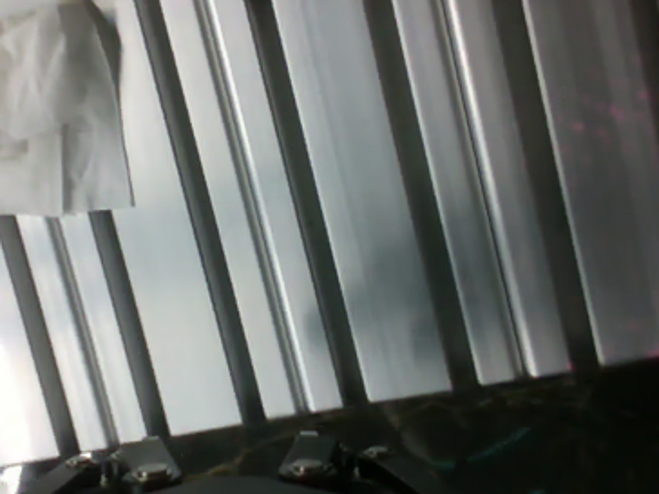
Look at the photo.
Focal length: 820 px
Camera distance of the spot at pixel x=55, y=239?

31.0 centimeters.

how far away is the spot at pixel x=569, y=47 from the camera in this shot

27.2 centimeters.

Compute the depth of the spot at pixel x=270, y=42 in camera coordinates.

28.5 centimeters.

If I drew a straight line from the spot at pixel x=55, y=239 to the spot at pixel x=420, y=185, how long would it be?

14.1 centimeters.

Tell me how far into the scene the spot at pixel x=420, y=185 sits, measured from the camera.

28.7 centimeters.

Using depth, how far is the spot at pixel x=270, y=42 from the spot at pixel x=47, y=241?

11.6 centimeters.

